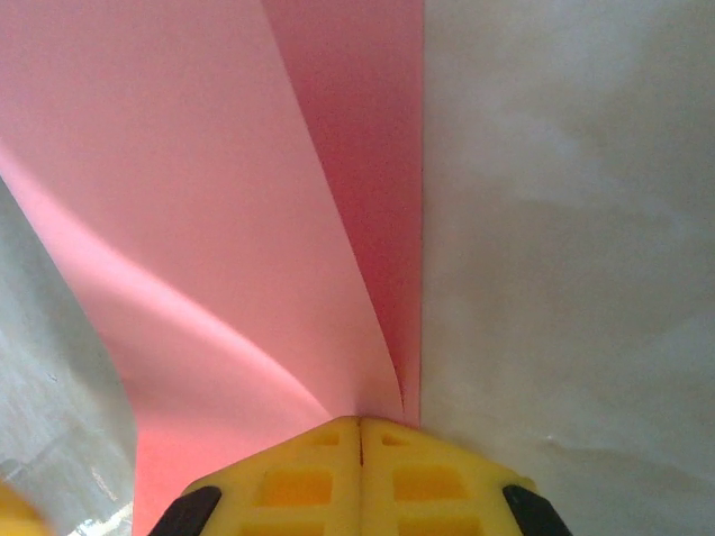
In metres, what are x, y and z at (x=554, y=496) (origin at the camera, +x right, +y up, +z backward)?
(0.033, -0.038, -0.072)

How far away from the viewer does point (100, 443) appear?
172 millimetres

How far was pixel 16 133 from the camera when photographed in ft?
0.419

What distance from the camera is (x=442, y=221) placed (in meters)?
0.068

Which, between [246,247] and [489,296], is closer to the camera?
[489,296]

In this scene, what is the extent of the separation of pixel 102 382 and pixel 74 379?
0.074 ft

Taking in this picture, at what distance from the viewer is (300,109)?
0.073 meters

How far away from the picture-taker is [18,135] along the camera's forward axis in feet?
0.418

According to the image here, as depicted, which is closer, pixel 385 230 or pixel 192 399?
pixel 385 230

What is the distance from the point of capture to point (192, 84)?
8.4cm

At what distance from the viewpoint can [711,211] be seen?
5.0 centimetres

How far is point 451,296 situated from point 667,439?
0.035 meters

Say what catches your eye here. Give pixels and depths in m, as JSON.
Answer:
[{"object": "paper", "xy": [200, 200], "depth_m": 0.094}]

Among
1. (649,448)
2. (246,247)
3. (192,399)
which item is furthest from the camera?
(192,399)

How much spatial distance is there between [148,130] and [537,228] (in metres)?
0.082

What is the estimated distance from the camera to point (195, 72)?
8.2 cm

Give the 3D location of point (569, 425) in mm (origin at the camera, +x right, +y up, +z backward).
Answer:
(33, -24, -67)
